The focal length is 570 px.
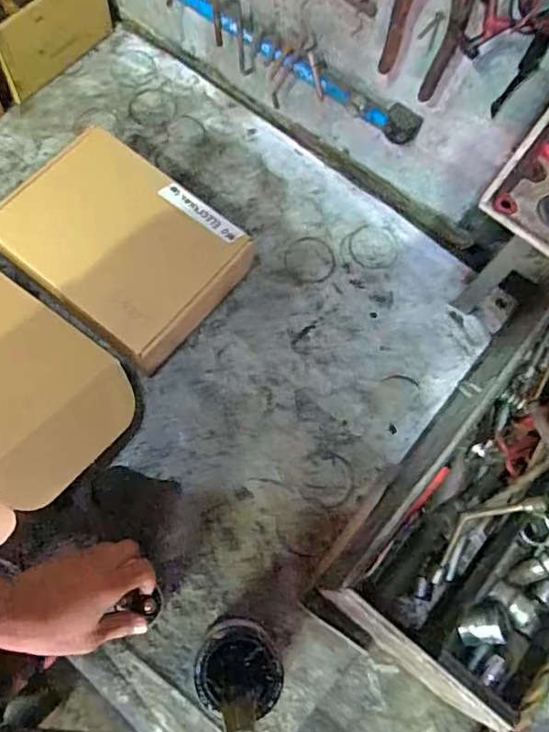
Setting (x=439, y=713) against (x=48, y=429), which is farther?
(x=439, y=713)

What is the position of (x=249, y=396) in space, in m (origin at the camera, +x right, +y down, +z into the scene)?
(-0.036, 0.043, 0.720)

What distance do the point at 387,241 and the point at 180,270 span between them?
30.7cm

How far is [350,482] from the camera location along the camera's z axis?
69.7 centimetres

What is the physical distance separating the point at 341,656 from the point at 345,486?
0.623ft

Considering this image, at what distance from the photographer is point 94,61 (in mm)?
895

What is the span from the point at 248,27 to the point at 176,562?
66.9 cm

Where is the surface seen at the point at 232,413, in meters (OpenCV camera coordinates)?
(-0.058, 0.065, 0.709)

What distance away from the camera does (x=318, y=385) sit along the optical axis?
2.414 feet

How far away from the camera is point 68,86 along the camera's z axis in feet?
2.838

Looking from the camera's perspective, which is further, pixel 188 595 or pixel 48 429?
pixel 188 595

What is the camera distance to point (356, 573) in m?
0.650

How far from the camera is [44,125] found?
84.5 centimetres

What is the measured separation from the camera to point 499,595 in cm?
56.6

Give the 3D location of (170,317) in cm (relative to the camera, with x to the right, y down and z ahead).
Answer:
(-12.6, -5.2, 66.4)

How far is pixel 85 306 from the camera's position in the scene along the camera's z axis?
65.4 centimetres

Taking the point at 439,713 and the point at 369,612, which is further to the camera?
the point at 439,713

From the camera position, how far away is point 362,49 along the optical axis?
67.3 cm

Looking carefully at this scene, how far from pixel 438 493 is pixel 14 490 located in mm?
443

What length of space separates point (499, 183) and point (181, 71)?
581 millimetres

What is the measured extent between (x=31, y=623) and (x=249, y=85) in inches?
28.37
